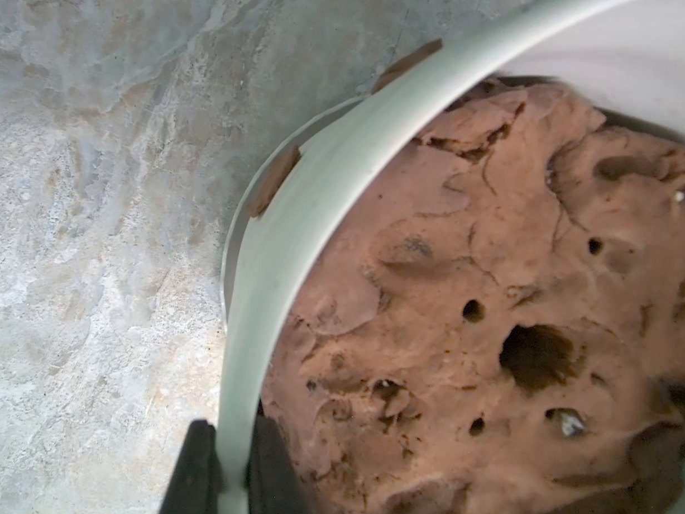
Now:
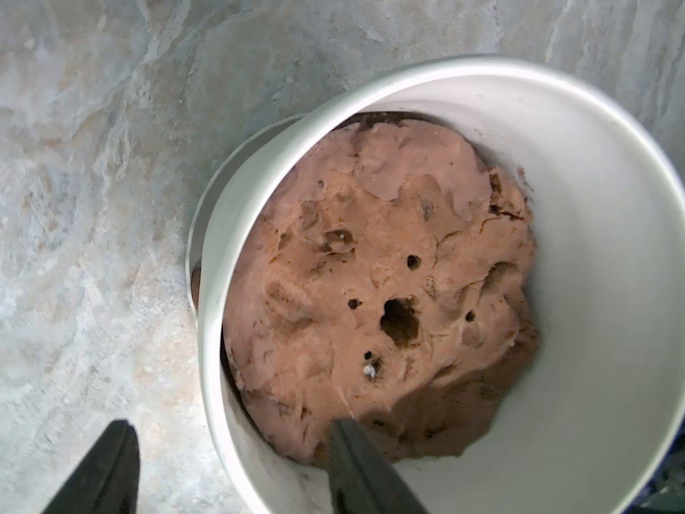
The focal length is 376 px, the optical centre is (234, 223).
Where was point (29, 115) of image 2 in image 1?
[66, 79]
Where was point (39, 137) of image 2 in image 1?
[73, 105]
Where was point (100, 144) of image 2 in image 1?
[141, 122]
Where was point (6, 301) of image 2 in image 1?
[17, 288]
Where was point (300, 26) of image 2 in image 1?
[403, 4]
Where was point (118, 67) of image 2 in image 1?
[173, 32]
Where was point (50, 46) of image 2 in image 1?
out of view
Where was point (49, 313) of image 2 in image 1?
[61, 308]
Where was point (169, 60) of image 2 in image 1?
[235, 31]
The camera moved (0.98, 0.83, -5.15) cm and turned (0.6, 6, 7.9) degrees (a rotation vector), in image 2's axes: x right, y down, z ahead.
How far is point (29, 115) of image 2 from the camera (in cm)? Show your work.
Same point in image 1: (66, 79)
Lens distortion: small, but non-square pixels can throw off triangulation
Estimated depth ≈ 27.7 cm
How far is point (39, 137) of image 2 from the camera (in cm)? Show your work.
Same point in image 1: (73, 105)
Lens distortion: small, but non-square pixels can throw off triangulation
Estimated depth ≈ 27.9 cm
